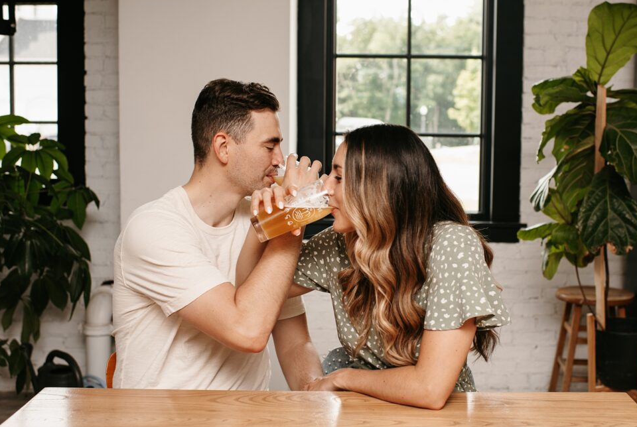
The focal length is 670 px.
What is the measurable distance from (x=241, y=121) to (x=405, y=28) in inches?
83.6

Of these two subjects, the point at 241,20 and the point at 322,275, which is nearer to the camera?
the point at 322,275

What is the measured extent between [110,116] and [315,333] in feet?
5.03

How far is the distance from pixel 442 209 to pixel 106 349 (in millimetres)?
2275

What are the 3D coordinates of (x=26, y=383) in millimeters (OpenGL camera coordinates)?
(-1496, -871, -3447)

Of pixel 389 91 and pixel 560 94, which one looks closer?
pixel 560 94

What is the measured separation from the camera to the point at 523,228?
3.52m

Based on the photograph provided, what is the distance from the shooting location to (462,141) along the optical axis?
145 inches

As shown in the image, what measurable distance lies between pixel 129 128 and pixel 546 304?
2280 millimetres

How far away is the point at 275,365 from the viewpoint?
3190mm

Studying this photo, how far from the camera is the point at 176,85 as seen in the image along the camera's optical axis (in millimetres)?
3060

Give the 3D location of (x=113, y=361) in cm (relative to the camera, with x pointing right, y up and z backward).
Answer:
(-52, -37, -169)

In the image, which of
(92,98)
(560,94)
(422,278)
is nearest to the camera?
(422,278)

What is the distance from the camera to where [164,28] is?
3050mm

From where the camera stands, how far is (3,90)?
11.7 feet

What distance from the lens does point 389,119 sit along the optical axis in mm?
3723

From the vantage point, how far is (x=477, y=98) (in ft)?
12.0

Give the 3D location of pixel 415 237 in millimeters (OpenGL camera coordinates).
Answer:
(207, -51, -1447)

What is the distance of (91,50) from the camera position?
3427 mm

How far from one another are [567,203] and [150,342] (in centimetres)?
194

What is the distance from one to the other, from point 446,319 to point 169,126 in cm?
211

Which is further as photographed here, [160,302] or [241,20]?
[241,20]

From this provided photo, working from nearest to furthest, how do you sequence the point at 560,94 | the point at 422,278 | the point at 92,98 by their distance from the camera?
1. the point at 422,278
2. the point at 560,94
3. the point at 92,98
